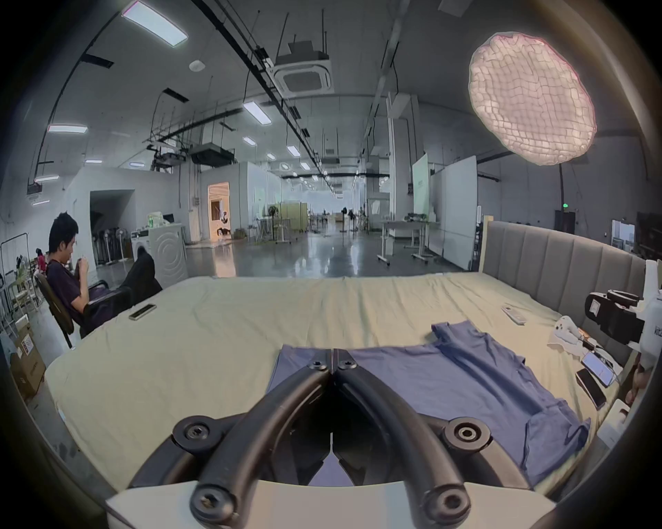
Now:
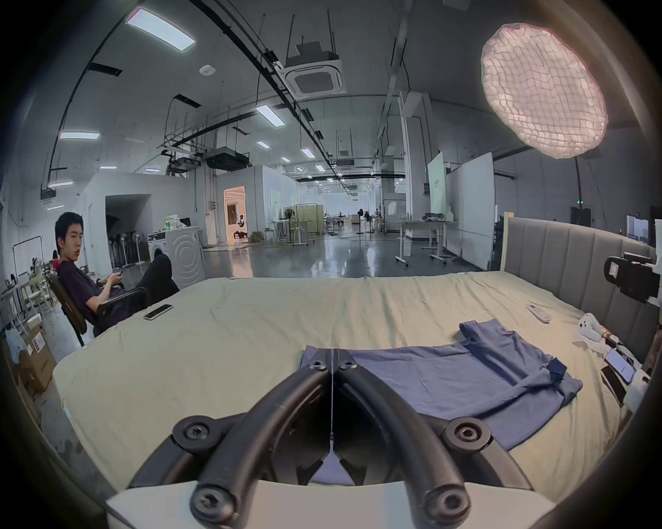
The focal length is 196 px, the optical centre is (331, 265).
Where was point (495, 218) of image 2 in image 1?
[478, 219]
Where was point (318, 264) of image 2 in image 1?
[301, 261]
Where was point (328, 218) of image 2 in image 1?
[311, 216]
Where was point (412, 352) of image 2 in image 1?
[384, 351]
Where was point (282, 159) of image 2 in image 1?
[268, 156]
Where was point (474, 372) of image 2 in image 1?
[444, 372]
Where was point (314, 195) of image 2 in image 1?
[299, 193]
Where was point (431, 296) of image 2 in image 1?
[406, 297]
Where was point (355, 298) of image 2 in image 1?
[332, 298]
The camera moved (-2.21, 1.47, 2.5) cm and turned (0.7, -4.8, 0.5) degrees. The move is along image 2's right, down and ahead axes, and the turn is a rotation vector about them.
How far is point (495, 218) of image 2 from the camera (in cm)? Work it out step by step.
In image 1: (478, 219)
Lens distortion: too large to triangulate
Estimated depth ≈ 203.8 cm
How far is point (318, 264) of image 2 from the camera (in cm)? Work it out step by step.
In image 1: (301, 261)
Lens distortion: small
Corrected for the turn = (301, 261) rotated by (-0.7, 4.8, -0.5) degrees = (318, 264)
Parallax in x = 318 − 318 = 0 px, too small to triangulate
Estimated depth ≈ 359.7 cm
